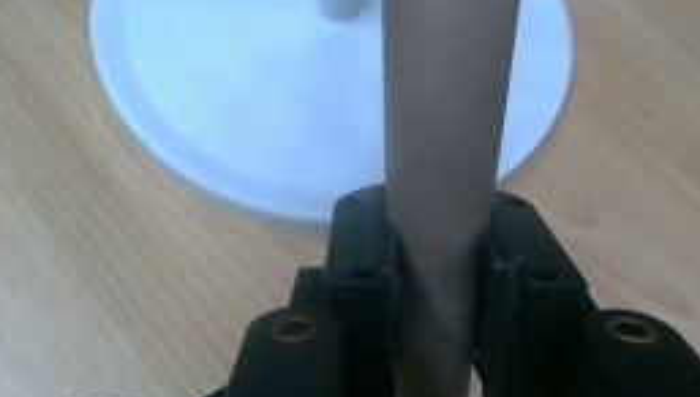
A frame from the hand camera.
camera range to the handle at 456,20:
67mm
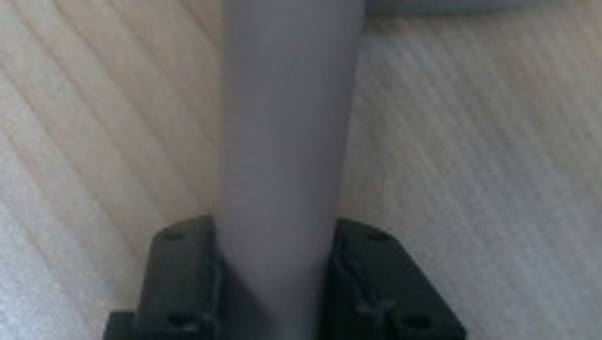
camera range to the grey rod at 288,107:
75mm
